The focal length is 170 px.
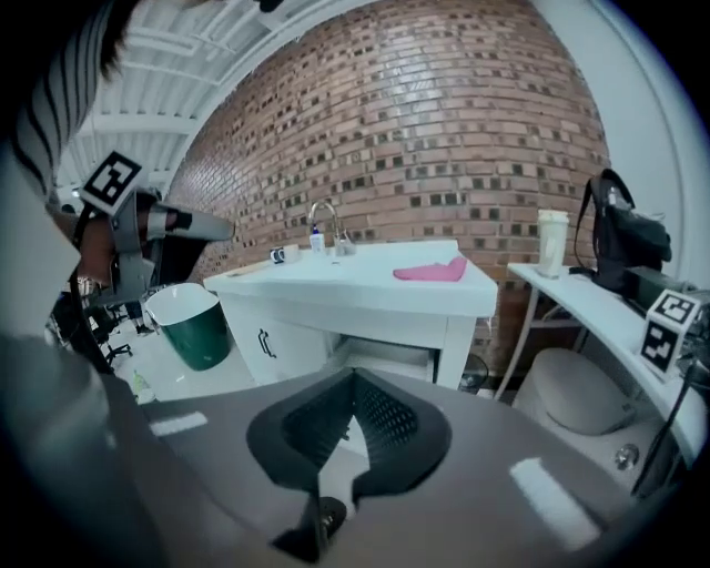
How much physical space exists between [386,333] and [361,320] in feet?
0.199

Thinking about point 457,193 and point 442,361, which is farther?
point 457,193

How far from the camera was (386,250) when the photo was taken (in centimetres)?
72.3

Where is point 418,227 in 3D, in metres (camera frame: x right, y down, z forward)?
(0.270, -0.241, 0.674)

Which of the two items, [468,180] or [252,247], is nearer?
[468,180]

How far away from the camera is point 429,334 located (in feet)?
0.980

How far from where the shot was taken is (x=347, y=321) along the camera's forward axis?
36.9 centimetres

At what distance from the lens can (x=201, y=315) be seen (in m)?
1.015

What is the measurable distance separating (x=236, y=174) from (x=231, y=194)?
0.176 m

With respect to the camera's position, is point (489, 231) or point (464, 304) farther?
point (489, 231)

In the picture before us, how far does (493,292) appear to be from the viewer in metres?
0.203

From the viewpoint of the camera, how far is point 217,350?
117.7 centimetres

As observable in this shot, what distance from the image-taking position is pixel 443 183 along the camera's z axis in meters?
0.573

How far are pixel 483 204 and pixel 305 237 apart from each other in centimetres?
88.9

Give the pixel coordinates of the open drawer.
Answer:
(392,358)

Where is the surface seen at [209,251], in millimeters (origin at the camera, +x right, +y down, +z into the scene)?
(-1662, -373, 1526)

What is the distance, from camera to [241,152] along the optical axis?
0.918 meters

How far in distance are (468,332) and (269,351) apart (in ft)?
2.190
